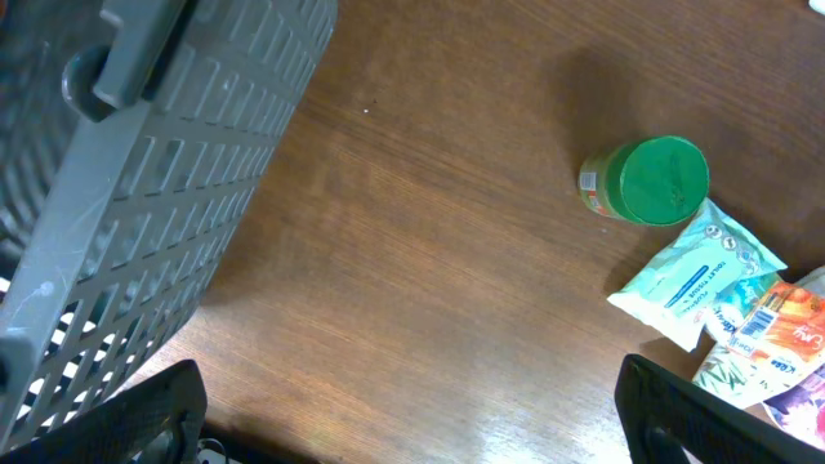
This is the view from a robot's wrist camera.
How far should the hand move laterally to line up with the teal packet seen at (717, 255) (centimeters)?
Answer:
Right by 25.3 cm.
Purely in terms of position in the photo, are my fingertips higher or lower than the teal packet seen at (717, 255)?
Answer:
Lower.
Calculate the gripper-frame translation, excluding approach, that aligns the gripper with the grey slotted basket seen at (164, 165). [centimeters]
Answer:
Left by 10.5 cm, up by 2.1 cm.
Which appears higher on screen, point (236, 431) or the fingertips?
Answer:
The fingertips.
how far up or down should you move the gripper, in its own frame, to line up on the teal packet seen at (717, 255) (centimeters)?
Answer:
Down by 9.7 cm.
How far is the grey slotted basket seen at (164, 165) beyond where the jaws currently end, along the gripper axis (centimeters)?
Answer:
9.9 cm.
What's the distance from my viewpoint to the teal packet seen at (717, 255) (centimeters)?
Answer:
34.6 cm.
